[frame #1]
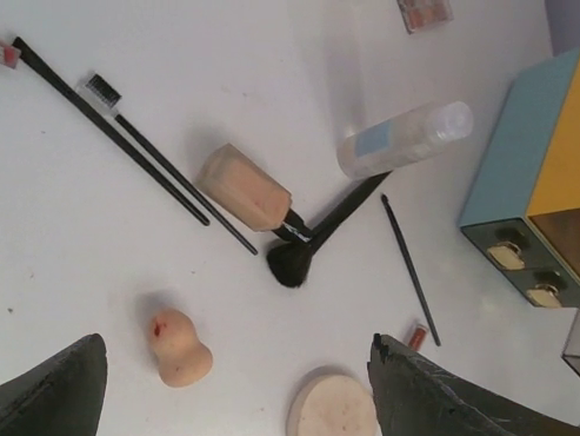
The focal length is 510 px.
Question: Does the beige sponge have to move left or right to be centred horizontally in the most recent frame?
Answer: right

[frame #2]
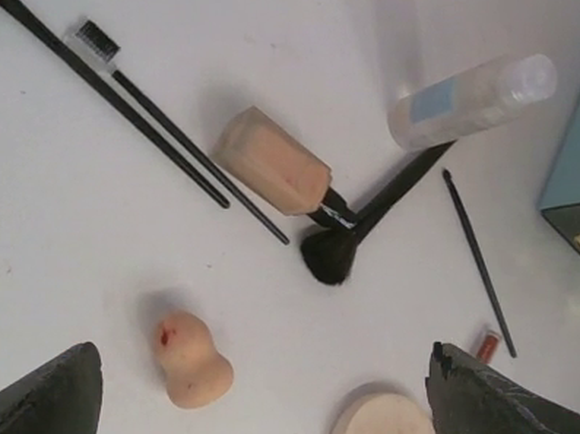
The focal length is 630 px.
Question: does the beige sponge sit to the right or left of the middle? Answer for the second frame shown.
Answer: left

